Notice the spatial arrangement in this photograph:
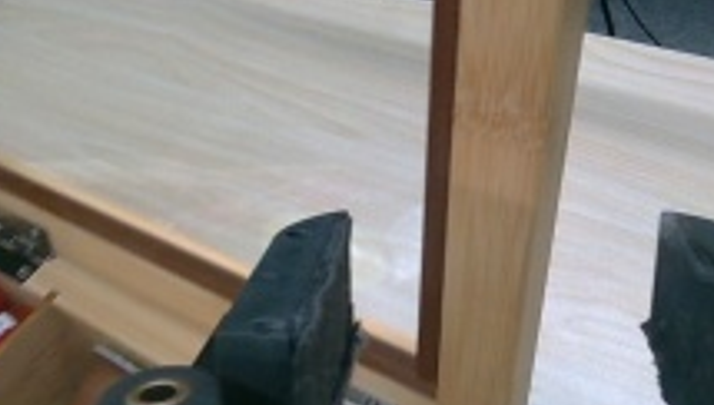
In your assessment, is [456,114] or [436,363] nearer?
[456,114]

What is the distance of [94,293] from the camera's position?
0.230 metres

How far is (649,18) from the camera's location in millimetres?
1337

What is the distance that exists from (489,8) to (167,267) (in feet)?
0.433

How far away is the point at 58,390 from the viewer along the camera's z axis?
0.245 m

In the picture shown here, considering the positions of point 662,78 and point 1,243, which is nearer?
point 1,243

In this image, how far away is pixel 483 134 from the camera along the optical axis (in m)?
0.126

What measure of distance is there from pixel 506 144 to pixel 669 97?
249mm

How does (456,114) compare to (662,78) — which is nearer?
(456,114)

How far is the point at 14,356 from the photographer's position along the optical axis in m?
0.228

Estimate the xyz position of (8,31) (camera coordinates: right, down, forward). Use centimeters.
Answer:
(-9.9, -4.9, 22.0)

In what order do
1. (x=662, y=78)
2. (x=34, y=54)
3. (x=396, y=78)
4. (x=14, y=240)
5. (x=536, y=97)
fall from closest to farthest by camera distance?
1. (x=536, y=97)
2. (x=396, y=78)
3. (x=34, y=54)
4. (x=14, y=240)
5. (x=662, y=78)

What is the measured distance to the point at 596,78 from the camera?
356 millimetres

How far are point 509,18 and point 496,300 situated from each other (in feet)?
0.184

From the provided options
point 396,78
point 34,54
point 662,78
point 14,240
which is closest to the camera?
point 396,78

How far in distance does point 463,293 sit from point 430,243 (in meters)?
0.012

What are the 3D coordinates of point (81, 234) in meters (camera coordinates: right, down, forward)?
(-0.084, 0.010, 0.232)

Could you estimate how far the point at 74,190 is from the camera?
238 millimetres

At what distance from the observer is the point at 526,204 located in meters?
0.128

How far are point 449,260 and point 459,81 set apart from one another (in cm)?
3.8

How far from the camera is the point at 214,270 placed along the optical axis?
20.5 centimetres

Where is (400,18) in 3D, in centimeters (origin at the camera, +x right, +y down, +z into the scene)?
(0.9, -3.5, 13.9)

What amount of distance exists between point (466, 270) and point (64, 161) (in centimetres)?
14.6
